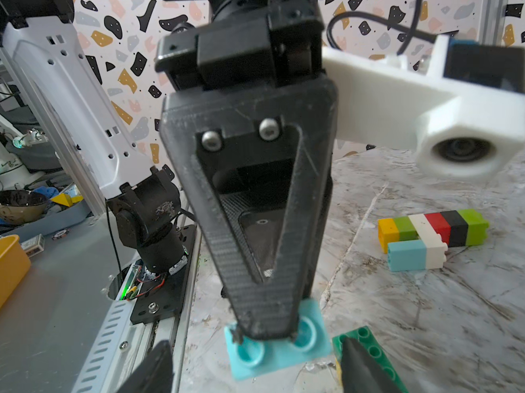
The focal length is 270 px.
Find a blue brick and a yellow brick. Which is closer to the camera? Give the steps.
Blue brick: pixel (407, 253), depth ≈ 31.3 cm
Yellow brick: pixel (386, 225), depth ≈ 35.3 cm
Depths: 31.3 < 35.3
Closer: blue brick
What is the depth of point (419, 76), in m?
0.100
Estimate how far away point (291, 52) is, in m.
0.092
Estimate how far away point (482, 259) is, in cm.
31.3
